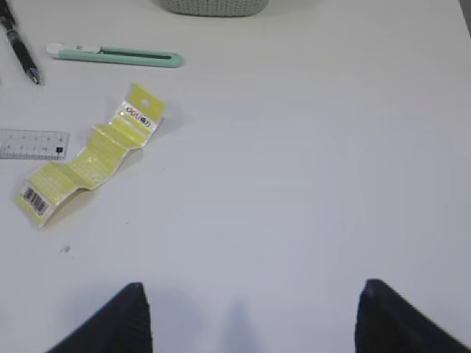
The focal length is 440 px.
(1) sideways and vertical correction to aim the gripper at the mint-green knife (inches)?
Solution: 6.0 in left; 0.9 in up
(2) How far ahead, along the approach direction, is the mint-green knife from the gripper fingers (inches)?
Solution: 14.4 in
